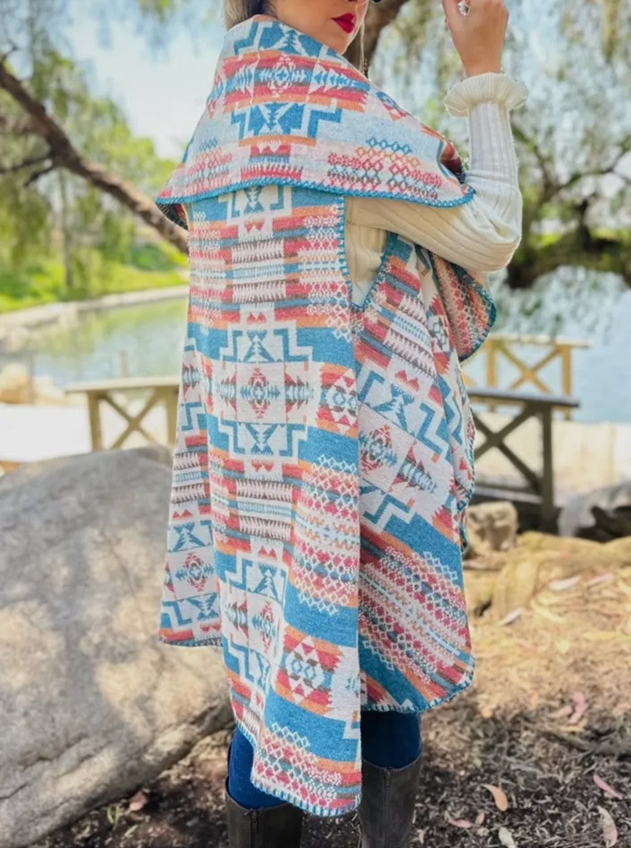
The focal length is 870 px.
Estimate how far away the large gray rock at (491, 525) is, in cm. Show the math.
Endpoints: (486, 502), (486, 555)
Real span: about 17.5 cm
Span in pixels = 555 - 502 = 53 px
Distance = focal length * real span / span in pixels = 870 * 17.5 / 53 = 287.3 cm
